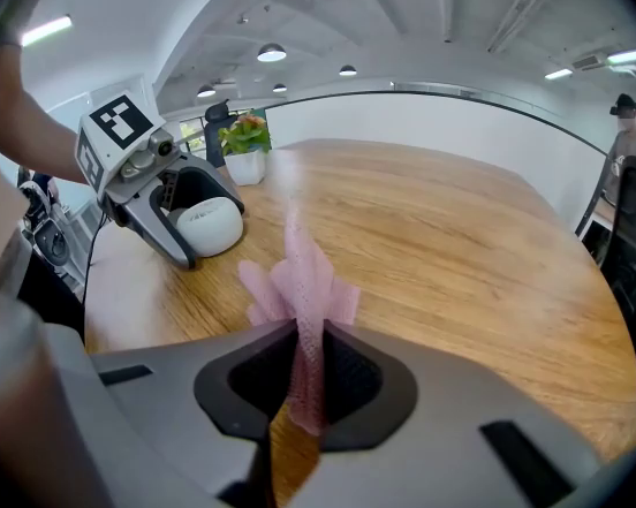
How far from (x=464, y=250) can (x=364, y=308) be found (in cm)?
13.9

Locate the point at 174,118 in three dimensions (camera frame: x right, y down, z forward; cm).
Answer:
(-368.3, -337.9, 286.0)

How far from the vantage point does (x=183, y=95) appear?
261.1 centimetres

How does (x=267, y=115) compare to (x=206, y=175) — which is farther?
(x=267, y=115)

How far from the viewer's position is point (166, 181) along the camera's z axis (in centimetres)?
15.8

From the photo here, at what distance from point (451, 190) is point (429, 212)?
12.9cm

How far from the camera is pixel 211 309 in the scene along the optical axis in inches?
5.22

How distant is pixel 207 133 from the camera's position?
1188mm

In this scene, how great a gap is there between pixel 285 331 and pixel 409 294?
0.333ft

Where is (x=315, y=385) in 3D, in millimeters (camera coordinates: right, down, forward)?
(-1, 79, 93)

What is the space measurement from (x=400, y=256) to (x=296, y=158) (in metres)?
0.469

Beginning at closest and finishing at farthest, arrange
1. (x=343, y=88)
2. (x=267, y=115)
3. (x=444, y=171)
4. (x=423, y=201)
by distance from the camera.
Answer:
(x=423, y=201) → (x=444, y=171) → (x=267, y=115) → (x=343, y=88)

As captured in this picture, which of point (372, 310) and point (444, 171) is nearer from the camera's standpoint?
point (372, 310)

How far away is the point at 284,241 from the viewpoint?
0.193 metres

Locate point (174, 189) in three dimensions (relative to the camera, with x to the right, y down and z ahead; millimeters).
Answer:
(-180, -77, 171)

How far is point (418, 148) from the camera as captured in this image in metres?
0.590

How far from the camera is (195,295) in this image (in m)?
0.142

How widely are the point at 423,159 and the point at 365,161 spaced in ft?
0.676

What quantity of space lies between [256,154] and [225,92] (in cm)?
571.0

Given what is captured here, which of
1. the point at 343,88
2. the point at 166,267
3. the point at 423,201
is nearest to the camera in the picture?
the point at 166,267

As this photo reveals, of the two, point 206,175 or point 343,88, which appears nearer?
point 206,175

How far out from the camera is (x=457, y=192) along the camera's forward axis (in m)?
0.269

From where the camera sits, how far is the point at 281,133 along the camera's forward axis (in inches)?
36.71
